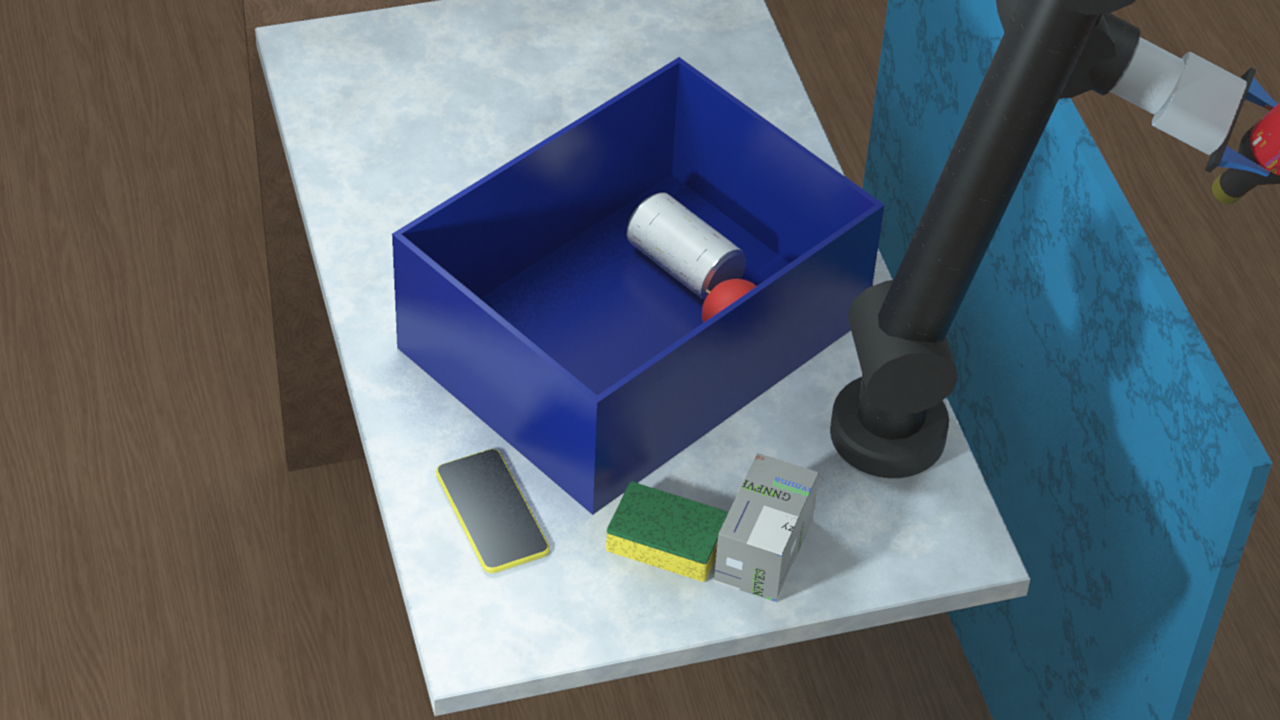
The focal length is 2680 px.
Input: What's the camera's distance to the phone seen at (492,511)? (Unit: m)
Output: 2.65 metres
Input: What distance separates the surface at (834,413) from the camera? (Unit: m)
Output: 2.72 metres
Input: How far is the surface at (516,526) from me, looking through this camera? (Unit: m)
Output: 2.64 metres
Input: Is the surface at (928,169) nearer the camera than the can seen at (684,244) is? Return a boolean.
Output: false
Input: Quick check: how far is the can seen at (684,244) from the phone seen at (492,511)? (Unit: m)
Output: 0.38 metres
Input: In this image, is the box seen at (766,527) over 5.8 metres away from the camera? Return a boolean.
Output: false
